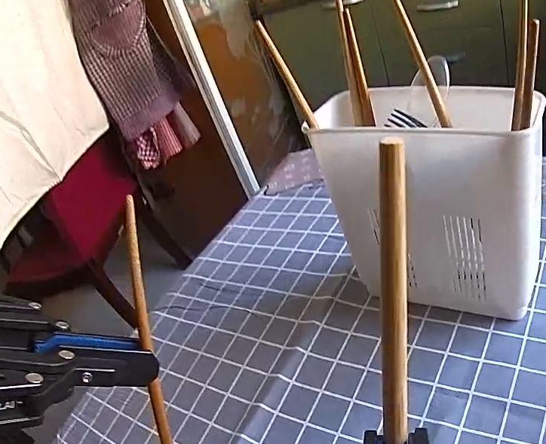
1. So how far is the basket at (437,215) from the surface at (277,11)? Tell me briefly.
Around 164.3 centimetres, point to point.
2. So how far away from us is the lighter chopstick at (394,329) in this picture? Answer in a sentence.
The lighter chopstick at (394,329) sits about 10.3 centimetres away.
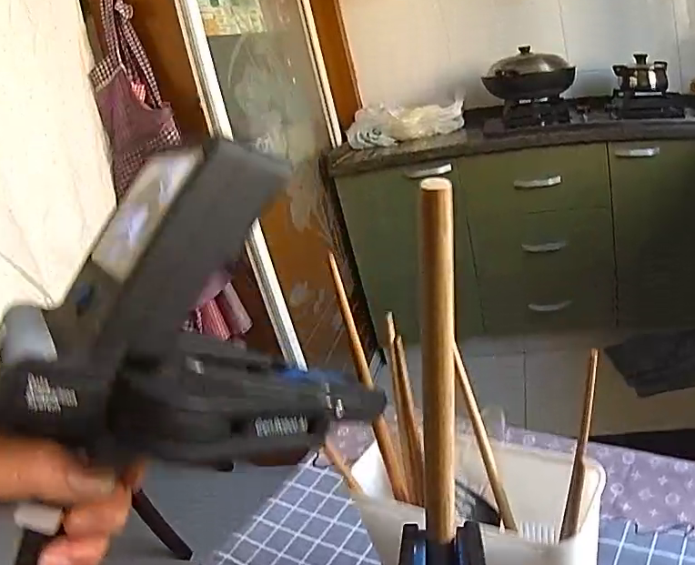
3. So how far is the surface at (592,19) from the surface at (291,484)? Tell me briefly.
Around 204.0 centimetres, point to point.
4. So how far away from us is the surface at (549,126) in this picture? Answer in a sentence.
The surface at (549,126) sits about 167.2 centimetres away.
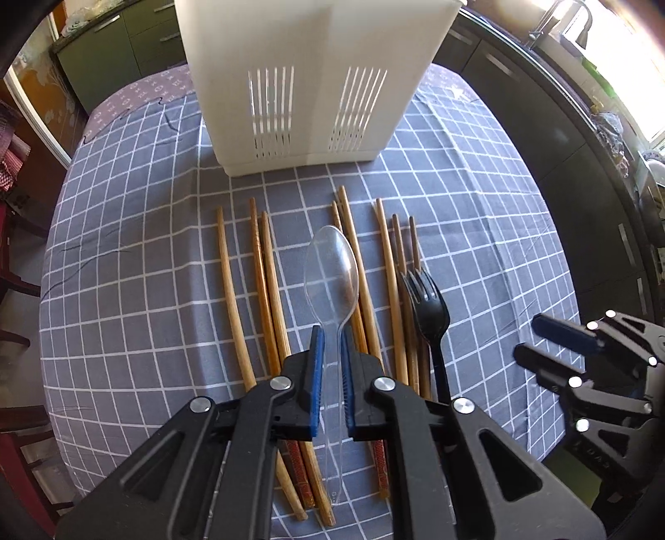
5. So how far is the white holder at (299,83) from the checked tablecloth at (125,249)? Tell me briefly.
Around 17.5 centimetres, point to point.
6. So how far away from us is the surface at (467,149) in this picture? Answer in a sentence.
The surface at (467,149) sits about 24.0 centimetres away.
